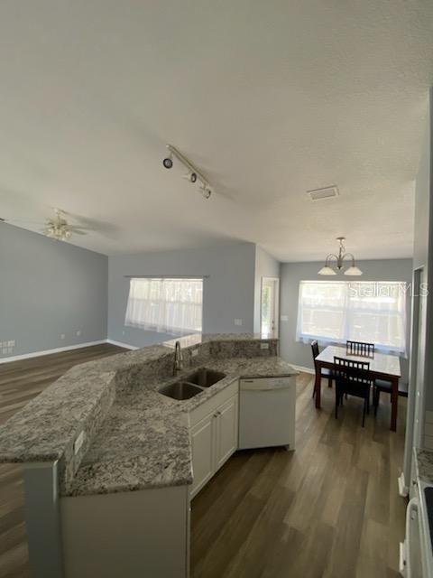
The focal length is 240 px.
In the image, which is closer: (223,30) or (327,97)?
(223,30)

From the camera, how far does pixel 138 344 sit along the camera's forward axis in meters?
6.46

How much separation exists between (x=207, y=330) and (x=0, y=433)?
4.02 metres

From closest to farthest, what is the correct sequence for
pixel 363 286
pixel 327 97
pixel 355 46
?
pixel 355 46 → pixel 327 97 → pixel 363 286

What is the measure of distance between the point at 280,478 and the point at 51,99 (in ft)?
11.8

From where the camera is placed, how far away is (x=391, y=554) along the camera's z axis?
1574 mm

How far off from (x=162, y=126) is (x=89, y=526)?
2.35 meters

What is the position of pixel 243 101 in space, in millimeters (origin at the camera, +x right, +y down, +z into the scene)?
(165, -1158, 1476)

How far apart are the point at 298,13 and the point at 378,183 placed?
154cm

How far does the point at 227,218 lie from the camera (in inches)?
130

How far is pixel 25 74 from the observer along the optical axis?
5.04 ft

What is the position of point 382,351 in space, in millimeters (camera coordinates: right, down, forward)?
(2980, 1129, 4293)

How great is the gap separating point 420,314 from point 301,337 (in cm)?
372

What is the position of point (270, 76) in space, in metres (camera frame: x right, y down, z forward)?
(0.29, -1.16, 1.30)

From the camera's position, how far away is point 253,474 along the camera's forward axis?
2.21 meters

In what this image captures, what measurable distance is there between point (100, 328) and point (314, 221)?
643 cm

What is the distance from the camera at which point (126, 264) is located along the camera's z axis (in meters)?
6.60

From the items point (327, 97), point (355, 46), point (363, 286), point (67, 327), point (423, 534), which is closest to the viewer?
point (423, 534)

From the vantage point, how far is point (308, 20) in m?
1.03

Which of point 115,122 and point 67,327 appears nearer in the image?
point 115,122

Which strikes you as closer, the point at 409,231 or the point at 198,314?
the point at 409,231

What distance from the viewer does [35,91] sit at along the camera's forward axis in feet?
5.45

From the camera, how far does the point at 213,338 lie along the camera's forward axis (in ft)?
10.1
